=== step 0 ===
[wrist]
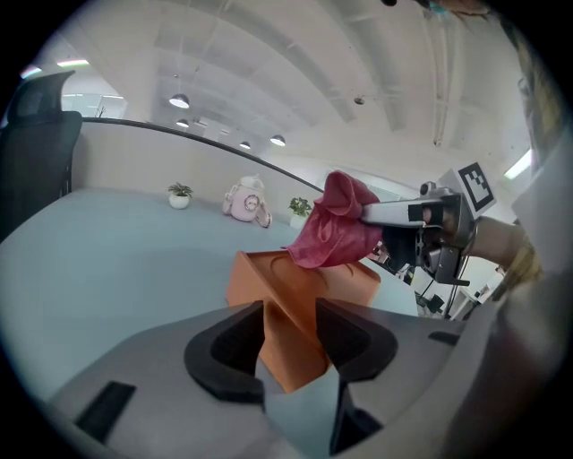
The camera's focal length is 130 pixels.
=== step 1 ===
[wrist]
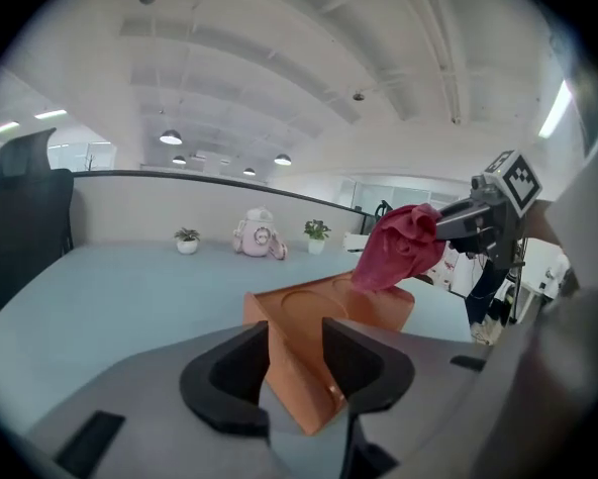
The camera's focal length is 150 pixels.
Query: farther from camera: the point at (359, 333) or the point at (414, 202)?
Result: The point at (414, 202).
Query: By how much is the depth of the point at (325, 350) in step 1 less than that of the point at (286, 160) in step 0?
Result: 4.39m.
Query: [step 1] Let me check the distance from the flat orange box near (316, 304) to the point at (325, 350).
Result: 0.09m.
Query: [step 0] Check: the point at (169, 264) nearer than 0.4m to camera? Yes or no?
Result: Yes.
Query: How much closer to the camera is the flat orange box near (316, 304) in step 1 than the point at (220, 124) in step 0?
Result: 3.98m.
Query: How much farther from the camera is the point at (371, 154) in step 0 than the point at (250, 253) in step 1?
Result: 2.36m.
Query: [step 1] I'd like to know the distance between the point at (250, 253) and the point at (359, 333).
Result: 0.46m.
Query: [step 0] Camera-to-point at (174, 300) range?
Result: 0.13m.
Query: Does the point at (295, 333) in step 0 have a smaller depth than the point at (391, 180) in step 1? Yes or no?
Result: Yes.
